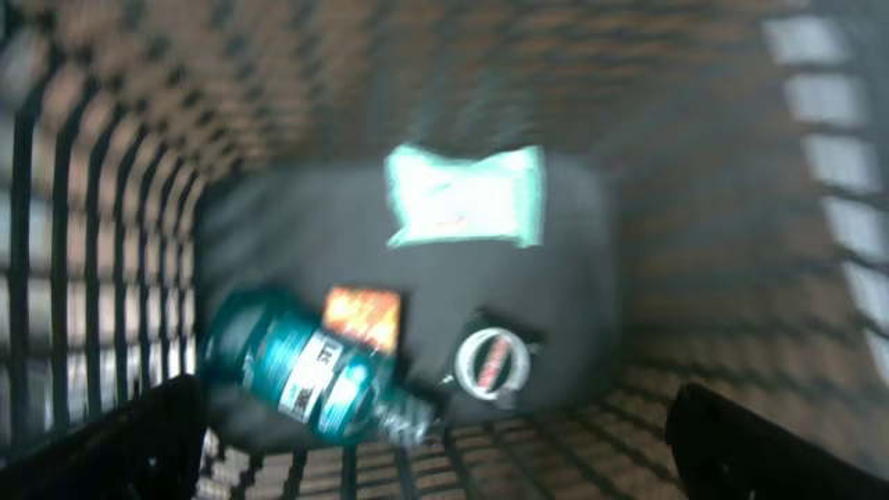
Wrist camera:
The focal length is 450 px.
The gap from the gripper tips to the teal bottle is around 9.8 inches.
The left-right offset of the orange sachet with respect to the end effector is 2.5 inches to the left.
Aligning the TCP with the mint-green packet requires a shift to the right.
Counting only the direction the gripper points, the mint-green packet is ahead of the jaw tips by 11.7 inches.
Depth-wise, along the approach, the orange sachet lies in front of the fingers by 8.5 inches.
